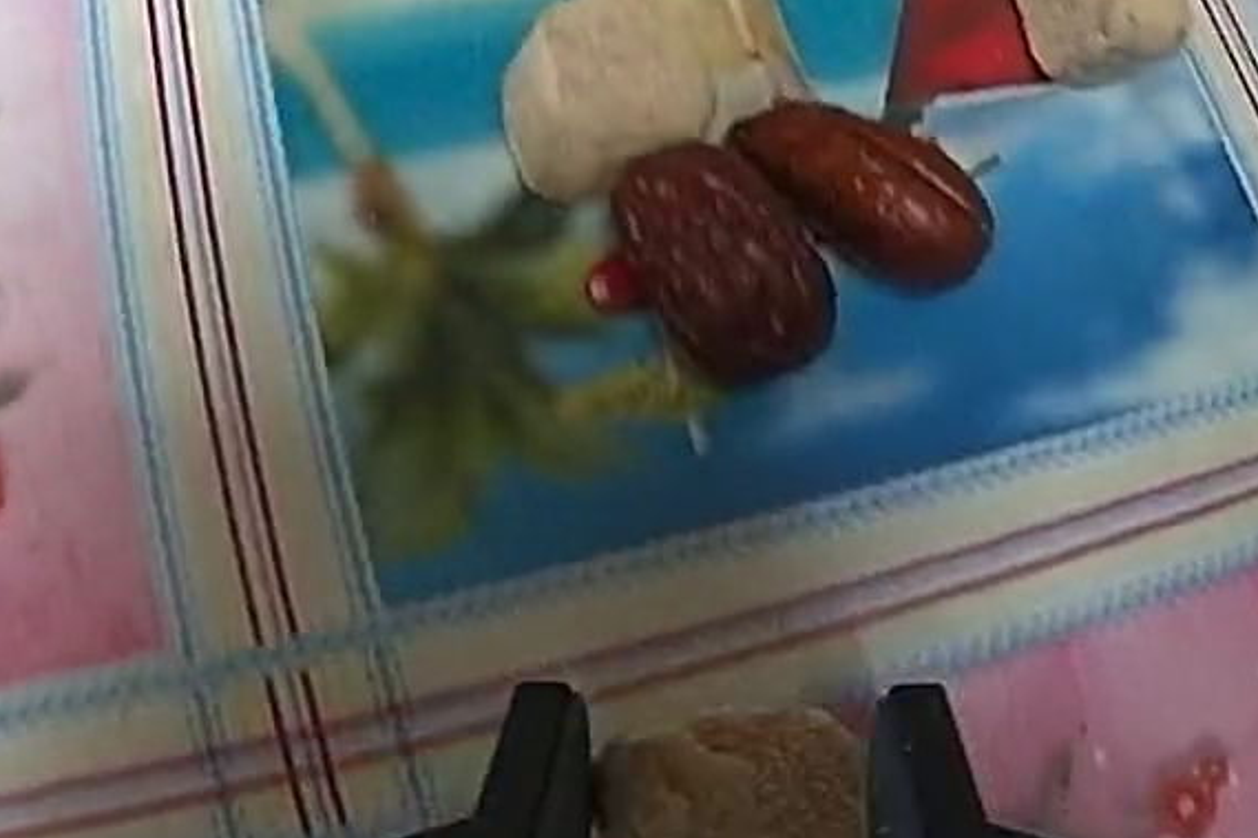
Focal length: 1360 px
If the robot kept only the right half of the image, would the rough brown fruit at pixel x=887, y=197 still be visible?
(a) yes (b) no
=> (a) yes
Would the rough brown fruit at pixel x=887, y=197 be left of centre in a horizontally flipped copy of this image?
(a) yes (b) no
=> (a) yes
